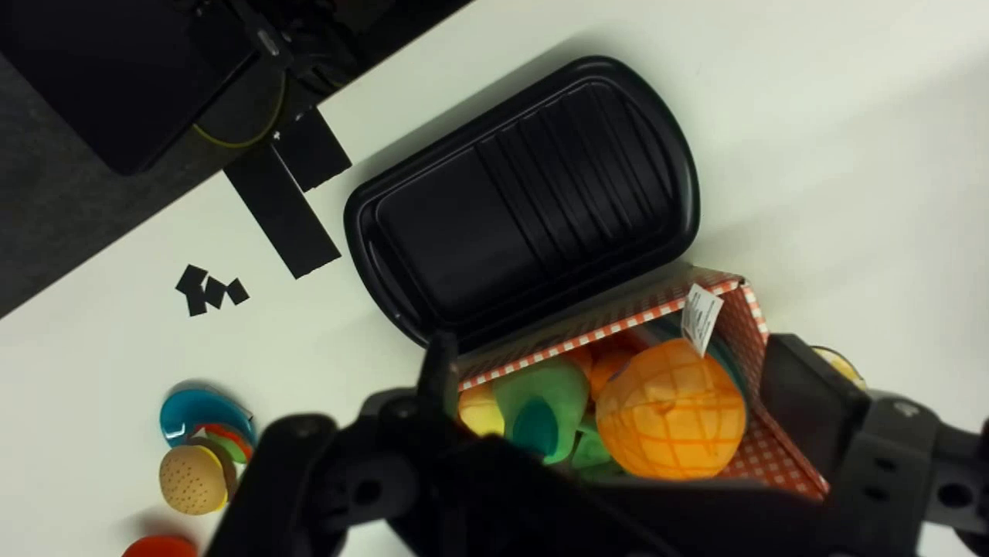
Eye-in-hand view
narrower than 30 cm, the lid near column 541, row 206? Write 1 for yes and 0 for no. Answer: 1
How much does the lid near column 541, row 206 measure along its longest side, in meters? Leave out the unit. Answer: 0.256
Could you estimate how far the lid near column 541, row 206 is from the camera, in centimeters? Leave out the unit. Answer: 43.5
